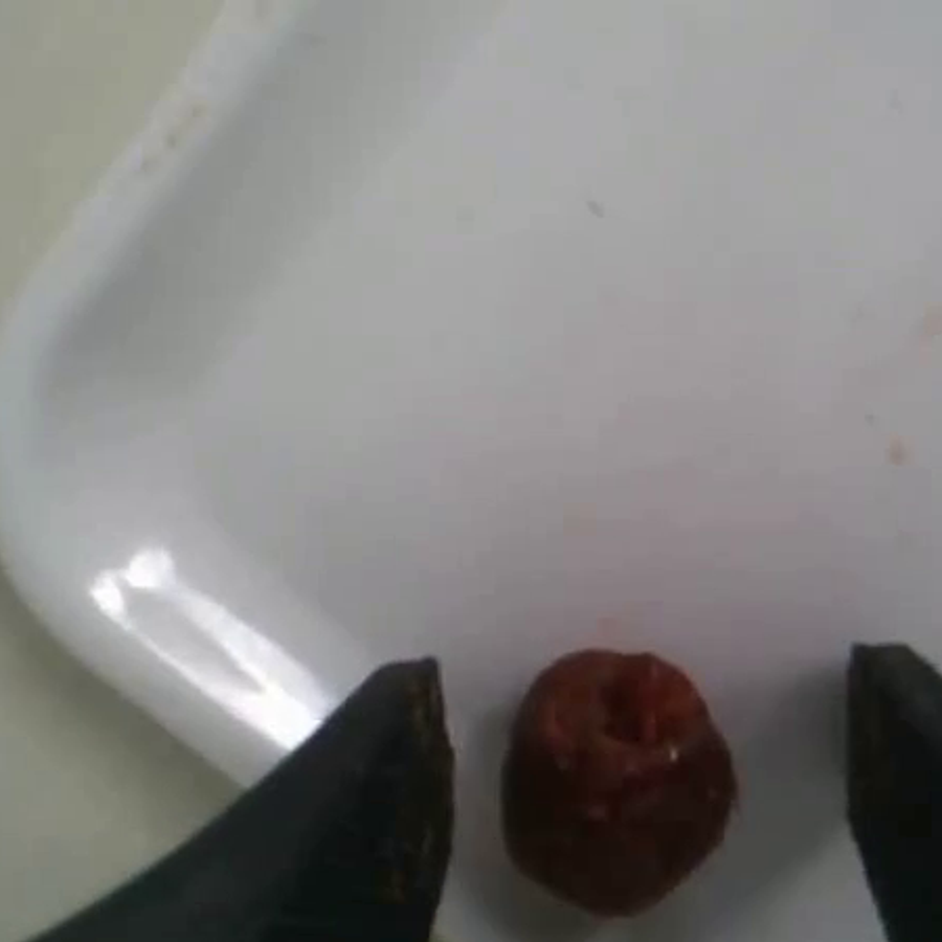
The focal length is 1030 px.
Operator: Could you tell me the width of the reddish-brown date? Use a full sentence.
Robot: A grasp on the reddish-brown date requires a jaw opening of about 26 millimeters.
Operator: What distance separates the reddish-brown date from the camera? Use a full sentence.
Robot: Looking through the camera, the reddish-brown date is about 109 millimeters away.
